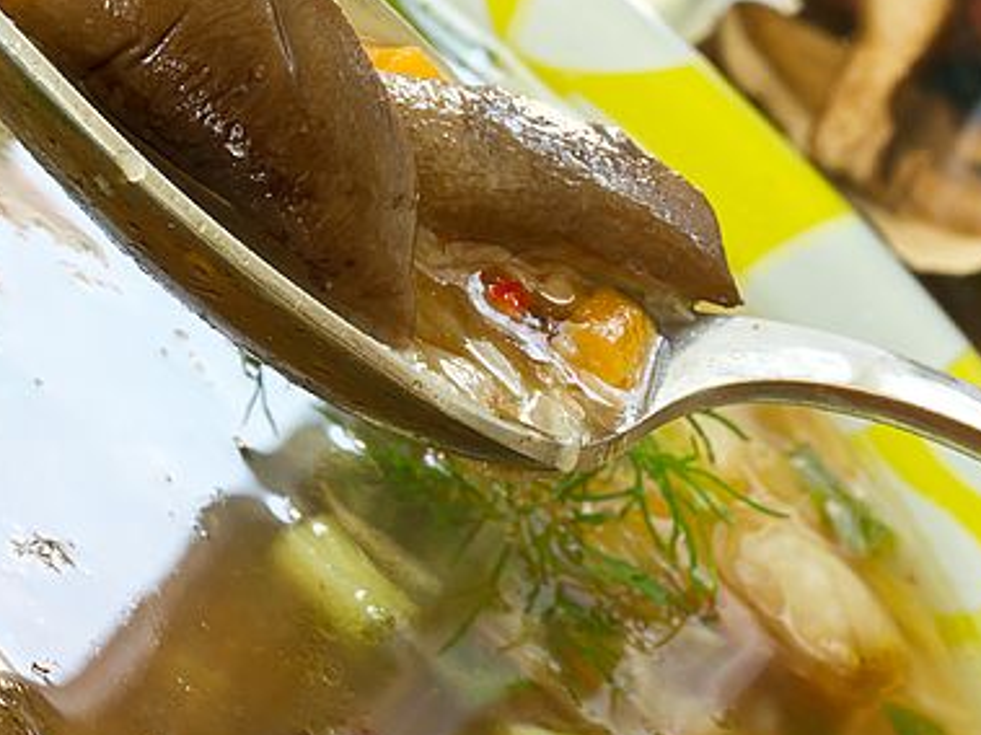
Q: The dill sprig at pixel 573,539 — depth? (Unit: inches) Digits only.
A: 11.0
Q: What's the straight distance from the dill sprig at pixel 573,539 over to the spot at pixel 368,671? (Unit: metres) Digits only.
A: 0.026
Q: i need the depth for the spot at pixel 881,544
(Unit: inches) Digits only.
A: 12.0
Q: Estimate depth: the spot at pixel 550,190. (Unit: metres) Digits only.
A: 0.261
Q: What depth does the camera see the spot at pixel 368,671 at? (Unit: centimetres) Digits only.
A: 25.9
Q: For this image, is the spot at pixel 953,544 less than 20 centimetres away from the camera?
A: no
